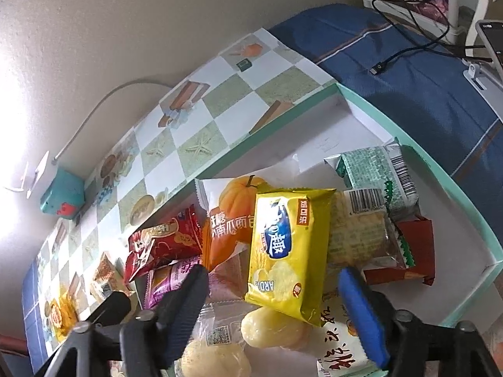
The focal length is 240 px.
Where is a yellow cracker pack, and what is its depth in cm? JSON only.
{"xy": [291, 242], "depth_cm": 13.6}
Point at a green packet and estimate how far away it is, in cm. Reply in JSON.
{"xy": [376, 172], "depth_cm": 17.1}
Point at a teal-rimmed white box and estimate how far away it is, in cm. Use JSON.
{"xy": [461, 196], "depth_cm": 14.1}
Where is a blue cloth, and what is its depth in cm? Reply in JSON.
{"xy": [423, 68], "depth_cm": 22.2}
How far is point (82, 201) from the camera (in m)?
0.375
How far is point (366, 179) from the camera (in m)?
0.172
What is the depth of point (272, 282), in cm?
14.1
